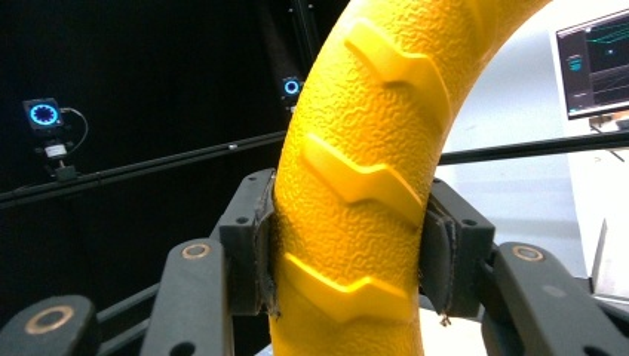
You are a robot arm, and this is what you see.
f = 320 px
nearest pick (pixel (21, 74), pixel (333, 156)) ... pixel (333, 156)
pixel (71, 95) / the raised tread seen at (355, 184) distance (metres) ... 1.158
depth to pixel (31, 298) (metres) ... 0.898
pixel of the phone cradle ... No phone cradle in this image.
